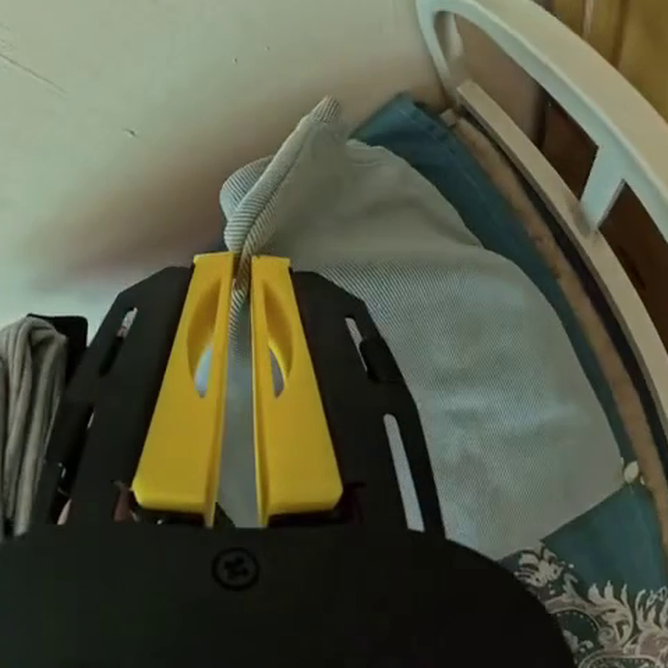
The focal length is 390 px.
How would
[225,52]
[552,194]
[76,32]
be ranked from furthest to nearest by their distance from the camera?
[552,194] > [225,52] > [76,32]

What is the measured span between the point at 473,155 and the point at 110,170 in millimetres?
409

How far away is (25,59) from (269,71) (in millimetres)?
219

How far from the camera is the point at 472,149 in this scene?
1.391 feet

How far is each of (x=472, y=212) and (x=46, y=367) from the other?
48.3 centimetres

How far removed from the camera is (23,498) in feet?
0.844

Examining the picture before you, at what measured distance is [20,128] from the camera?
228mm

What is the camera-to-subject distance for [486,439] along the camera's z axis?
0.939ft

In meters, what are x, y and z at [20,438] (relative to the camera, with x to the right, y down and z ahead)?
(-0.267, 0.106, 0.268)

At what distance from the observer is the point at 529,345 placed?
0.292 m

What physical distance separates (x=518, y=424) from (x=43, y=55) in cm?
45.8

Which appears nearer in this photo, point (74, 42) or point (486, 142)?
point (74, 42)

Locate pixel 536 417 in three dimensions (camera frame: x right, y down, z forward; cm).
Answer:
(15.7, 6.7, 28.7)

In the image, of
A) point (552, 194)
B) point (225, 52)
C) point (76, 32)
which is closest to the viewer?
point (76, 32)

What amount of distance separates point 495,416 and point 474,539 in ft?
0.322

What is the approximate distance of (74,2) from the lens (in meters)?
0.164

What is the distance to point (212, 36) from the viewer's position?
9.79 inches

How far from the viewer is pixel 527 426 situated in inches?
11.28

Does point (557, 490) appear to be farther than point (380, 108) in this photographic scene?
No

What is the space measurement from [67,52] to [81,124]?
74mm

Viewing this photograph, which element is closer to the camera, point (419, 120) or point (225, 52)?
point (225, 52)

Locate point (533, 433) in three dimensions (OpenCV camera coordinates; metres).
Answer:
(0.155, 0.079, 0.286)

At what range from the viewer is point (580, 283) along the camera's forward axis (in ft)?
1.264
